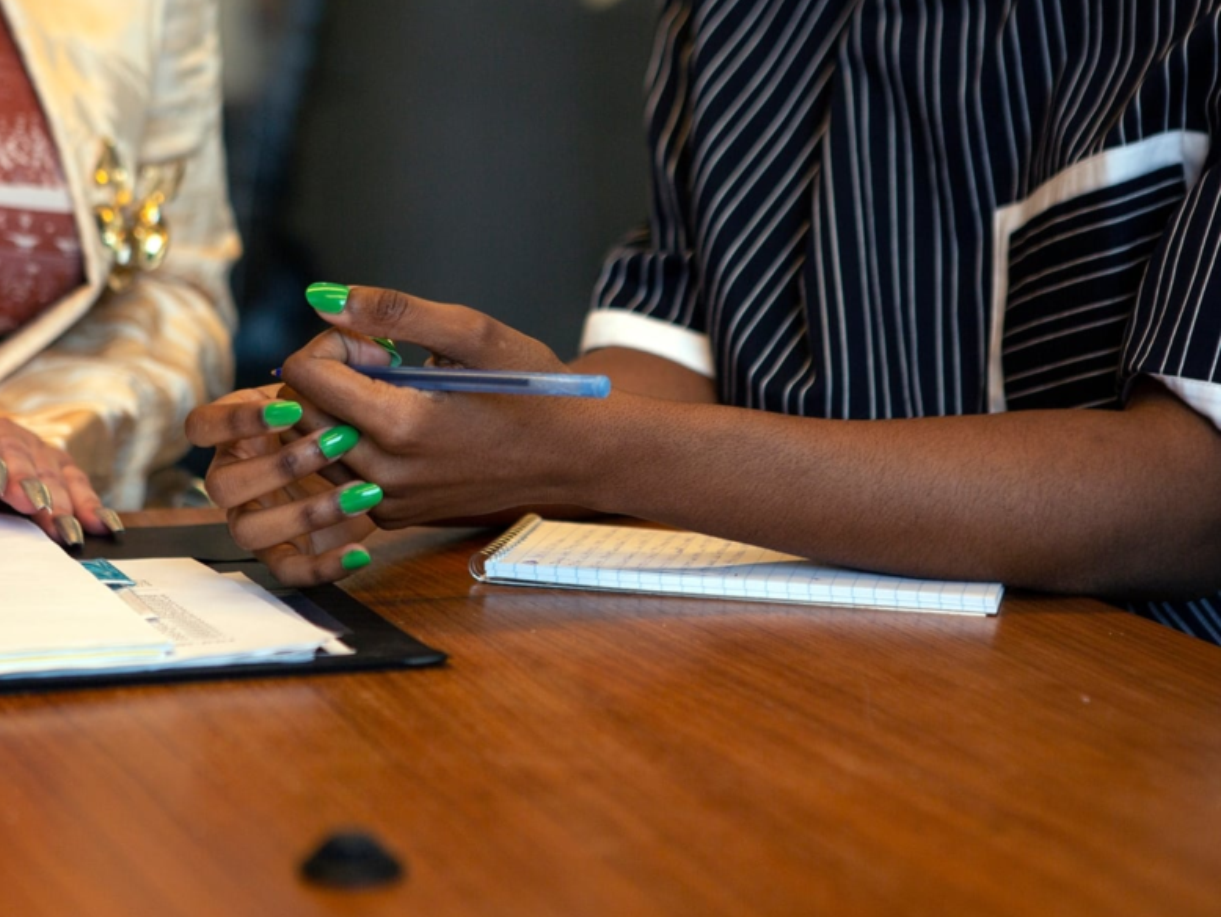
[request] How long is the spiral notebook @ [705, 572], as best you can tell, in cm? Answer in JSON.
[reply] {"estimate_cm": 20.8}
